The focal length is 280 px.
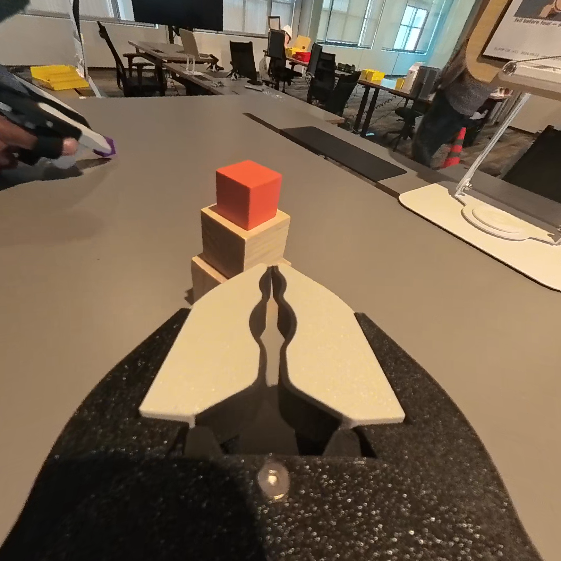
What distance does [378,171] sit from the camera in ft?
1.611

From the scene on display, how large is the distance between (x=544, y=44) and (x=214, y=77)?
3.681 metres

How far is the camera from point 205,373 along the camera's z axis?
0.071 metres

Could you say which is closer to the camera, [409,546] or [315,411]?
[409,546]

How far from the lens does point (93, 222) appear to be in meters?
0.282

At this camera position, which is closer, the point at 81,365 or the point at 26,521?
the point at 26,521

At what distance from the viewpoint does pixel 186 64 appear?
11.575 ft

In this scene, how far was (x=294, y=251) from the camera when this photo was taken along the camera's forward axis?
294 mm

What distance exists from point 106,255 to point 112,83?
21.121 feet

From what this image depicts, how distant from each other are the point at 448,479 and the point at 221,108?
2.440 ft

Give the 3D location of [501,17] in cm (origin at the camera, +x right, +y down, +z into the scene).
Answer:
(27.6, -32.9, 36.2)

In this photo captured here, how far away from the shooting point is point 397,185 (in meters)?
0.457

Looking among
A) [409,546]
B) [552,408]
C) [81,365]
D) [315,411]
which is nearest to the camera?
[409,546]

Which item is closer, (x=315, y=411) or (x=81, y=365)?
(x=315, y=411)

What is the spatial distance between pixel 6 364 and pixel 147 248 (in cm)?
13.4

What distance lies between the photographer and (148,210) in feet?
1.020

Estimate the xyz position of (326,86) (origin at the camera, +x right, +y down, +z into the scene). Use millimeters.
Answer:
(639, -2724, 3982)

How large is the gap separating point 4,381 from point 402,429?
219 mm

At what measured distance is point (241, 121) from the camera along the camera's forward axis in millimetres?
588

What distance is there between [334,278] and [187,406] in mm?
222

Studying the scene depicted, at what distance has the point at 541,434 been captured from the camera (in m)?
0.188

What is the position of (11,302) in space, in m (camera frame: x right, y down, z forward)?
(-0.200, 0.016, 0.201)

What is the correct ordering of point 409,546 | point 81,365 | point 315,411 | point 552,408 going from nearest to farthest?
point 409,546
point 315,411
point 81,365
point 552,408
